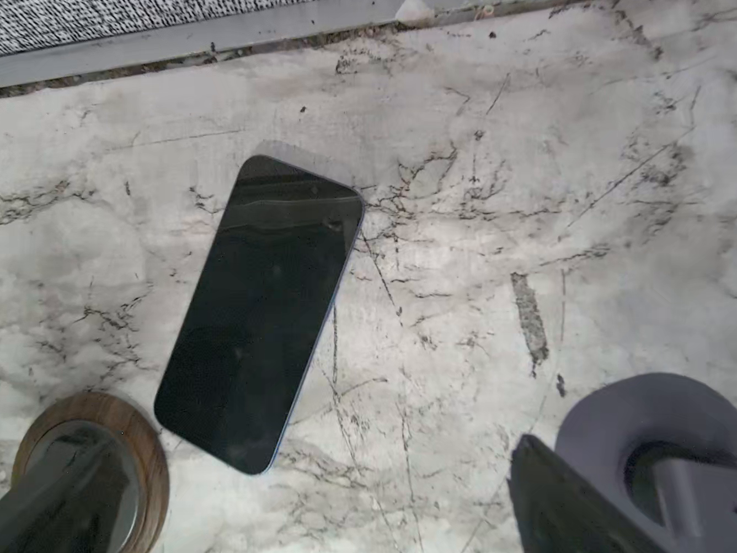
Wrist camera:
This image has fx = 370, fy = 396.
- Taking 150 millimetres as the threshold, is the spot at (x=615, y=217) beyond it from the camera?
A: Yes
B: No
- A
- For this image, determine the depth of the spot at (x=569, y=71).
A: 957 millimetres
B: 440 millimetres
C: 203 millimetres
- C
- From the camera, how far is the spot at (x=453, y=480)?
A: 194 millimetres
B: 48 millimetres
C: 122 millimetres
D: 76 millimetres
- A
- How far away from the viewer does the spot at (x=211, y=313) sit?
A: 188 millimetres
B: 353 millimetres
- A
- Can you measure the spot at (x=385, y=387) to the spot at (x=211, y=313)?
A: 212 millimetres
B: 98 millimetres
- B
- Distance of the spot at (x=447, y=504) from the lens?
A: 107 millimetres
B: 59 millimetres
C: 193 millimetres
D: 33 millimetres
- C
